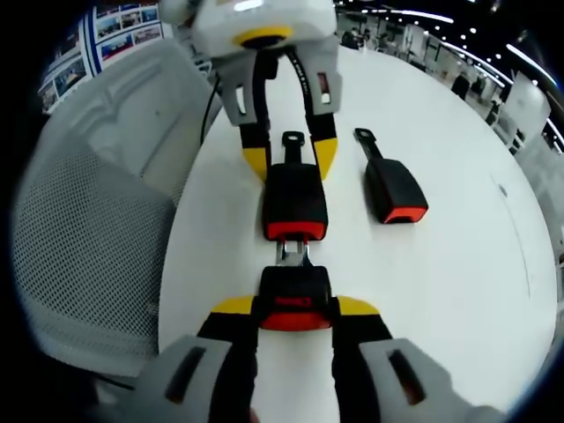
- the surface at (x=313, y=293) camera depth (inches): 4.5
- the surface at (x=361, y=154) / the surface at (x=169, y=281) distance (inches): 10.0
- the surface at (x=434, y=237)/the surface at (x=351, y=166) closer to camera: surface at (x=434, y=237)
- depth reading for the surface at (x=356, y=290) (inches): 5.3
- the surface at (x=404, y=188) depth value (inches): 5.9
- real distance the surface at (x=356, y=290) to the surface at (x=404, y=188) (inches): 4.1
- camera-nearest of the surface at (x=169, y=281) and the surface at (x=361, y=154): surface at (x=169, y=281)
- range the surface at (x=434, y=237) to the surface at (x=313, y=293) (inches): 5.9
